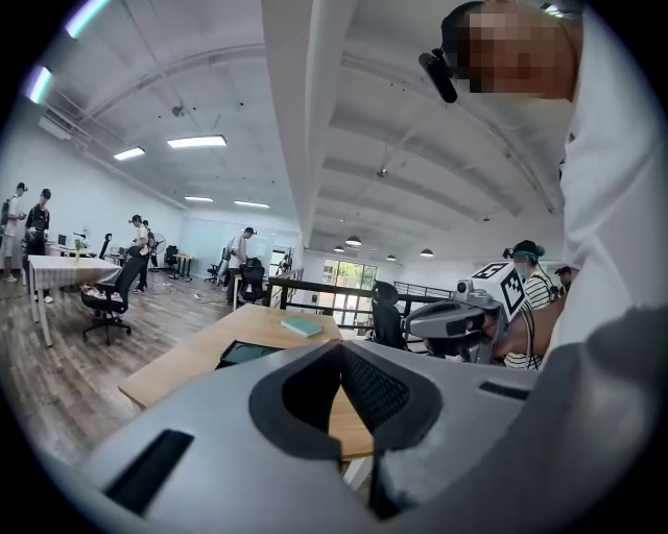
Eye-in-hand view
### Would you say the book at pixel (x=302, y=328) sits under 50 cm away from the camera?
No

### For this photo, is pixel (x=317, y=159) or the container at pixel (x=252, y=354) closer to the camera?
The container at pixel (x=252, y=354)

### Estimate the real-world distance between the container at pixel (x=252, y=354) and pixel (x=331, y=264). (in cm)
515.5 cm

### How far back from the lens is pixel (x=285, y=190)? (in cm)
491.6 cm

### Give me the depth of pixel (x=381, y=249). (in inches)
230.5 in

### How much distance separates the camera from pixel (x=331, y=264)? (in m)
5.648 m

